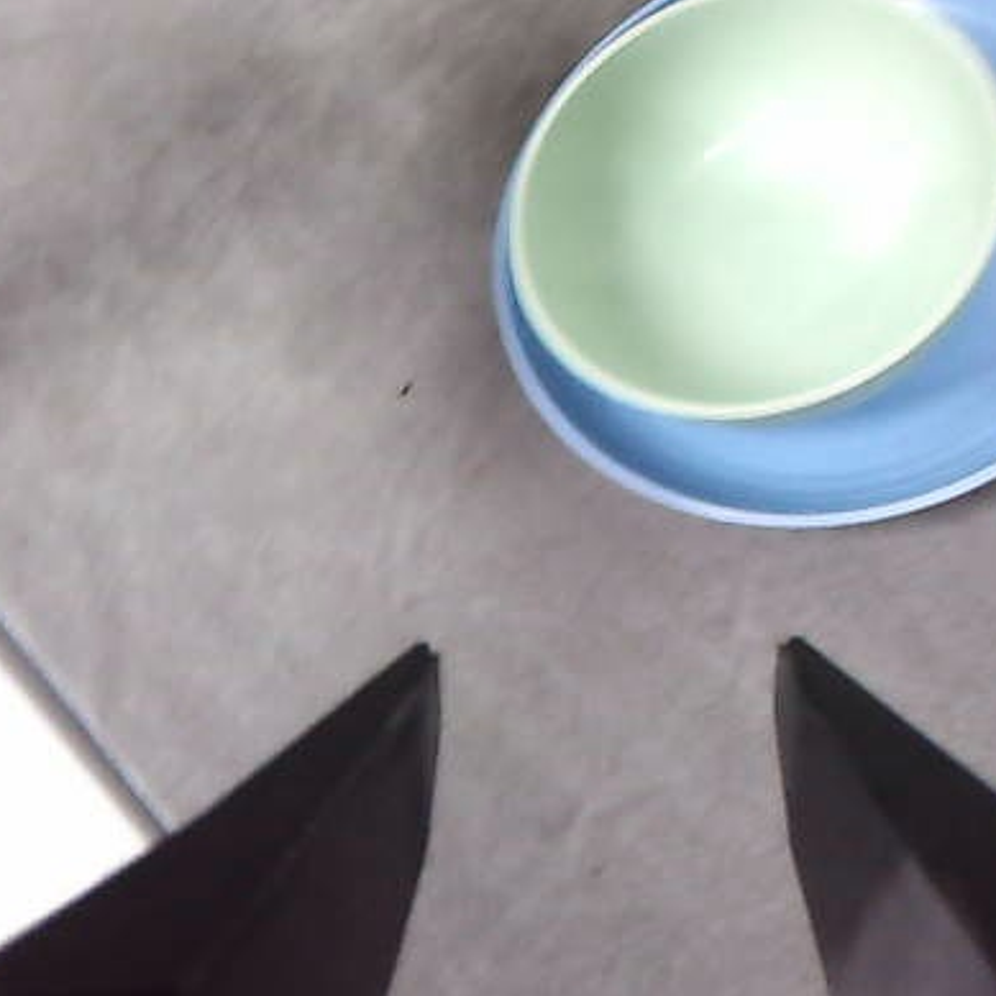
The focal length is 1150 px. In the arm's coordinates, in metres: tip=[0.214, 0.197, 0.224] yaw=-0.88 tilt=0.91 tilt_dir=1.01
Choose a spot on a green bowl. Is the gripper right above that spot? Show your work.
Green bowl: pixel (761, 190)
Spot straight below the gripper: (895, 867)
Offset right in the picture ≈ -0.017 m
Offset up in the picture ≈ 0.201 m
Picture right, in the arm's axes = (cos(yaw), sin(yaw)) = (cos(-0.88), sin(-0.88)) = (0.637, -0.771)
Picture up, in the arm's axes = (-sin(yaw), cos(yaw)) = (0.771, 0.637)
Move = offset right · picture right + offset up · picture up = -0.017 · (0.637, -0.771) + 0.201 · (0.771, 0.637) = (0.144, 0.141) m
Goal = tip + move = (0.214, 0.197) + (0.144, 0.141) = (0.358, 0.338) m
Length of the move = √(0.144² + 0.141²) = 0.202 m
Lined up (within 0.02 m)? 0.202 ≥ 0.02, so no
